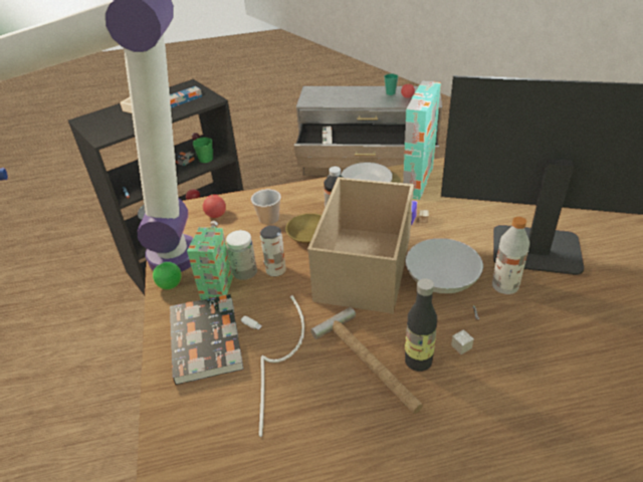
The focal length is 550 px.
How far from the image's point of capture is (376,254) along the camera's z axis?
4.784 ft

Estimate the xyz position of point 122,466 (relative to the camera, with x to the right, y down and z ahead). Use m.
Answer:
(-0.716, 0.809, 1.956)

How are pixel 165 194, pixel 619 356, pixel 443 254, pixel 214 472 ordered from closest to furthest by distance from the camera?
pixel 214 472, pixel 619 356, pixel 165 194, pixel 443 254

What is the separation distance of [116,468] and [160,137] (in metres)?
1.33

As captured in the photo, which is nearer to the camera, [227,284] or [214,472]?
[214,472]

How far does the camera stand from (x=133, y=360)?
232.4cm

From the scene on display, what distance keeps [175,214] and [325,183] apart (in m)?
0.43

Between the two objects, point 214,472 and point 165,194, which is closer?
point 214,472

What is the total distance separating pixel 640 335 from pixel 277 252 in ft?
2.79

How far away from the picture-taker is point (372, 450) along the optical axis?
1031 millimetres

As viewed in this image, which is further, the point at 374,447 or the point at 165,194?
the point at 165,194

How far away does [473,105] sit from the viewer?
1.23 m

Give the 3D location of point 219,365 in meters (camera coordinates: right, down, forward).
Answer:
(-0.220, 0.267, 1.175)

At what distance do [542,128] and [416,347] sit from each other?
1.872 ft

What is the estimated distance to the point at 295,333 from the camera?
1.26 meters

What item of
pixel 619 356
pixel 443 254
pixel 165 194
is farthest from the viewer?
pixel 443 254

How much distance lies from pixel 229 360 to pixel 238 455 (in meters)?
0.21

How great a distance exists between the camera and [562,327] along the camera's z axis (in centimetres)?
123.4

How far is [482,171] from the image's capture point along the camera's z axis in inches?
52.25

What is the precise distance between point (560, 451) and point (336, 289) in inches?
22.32

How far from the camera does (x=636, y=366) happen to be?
1145mm

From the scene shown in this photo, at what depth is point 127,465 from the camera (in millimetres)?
1958

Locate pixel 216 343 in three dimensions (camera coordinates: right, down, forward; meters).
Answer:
(-0.235, 0.231, 1.221)
